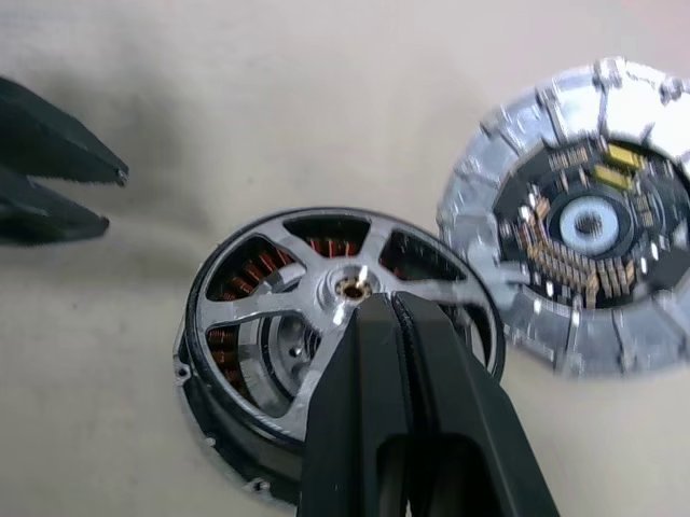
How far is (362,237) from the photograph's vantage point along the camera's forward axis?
0.435ft

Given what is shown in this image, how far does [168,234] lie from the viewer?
0.155 m

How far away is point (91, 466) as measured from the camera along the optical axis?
0.119 metres

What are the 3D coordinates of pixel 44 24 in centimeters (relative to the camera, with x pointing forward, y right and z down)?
(17.8, -12.5, -9.8)

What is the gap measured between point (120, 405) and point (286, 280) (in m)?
0.064

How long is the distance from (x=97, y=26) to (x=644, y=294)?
0.235 metres

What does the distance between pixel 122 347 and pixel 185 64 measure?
13.0 cm

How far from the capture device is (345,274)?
11.4cm

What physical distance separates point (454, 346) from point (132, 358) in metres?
0.106

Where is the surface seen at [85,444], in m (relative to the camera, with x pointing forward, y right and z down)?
(0.120, -0.073, 0.053)

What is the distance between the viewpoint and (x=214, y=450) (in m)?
0.113

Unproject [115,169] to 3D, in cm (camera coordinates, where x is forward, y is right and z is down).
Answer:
(11.9, -6.3, -2.5)

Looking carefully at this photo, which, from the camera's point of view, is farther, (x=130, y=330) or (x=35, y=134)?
(x=130, y=330)

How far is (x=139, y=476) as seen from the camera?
0.396 feet

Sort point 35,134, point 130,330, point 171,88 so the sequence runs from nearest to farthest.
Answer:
point 35,134, point 130,330, point 171,88

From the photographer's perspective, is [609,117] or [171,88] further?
[171,88]

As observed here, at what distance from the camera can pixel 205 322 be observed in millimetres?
116

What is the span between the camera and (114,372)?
13.0cm

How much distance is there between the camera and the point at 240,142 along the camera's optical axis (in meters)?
0.182

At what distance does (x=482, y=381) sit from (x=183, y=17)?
0.707 ft

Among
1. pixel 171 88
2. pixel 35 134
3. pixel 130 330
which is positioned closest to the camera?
pixel 35 134

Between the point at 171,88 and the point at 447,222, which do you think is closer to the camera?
the point at 447,222
